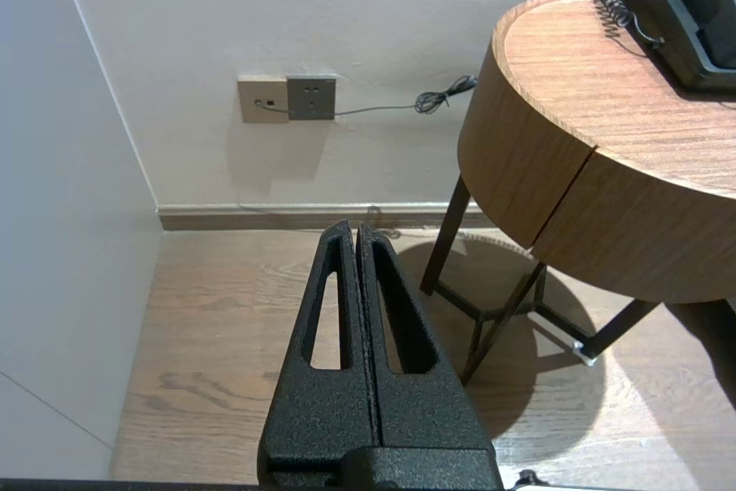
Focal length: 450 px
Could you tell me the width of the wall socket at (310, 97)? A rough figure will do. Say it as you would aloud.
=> nine centimetres
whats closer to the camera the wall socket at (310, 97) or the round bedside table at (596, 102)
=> the round bedside table
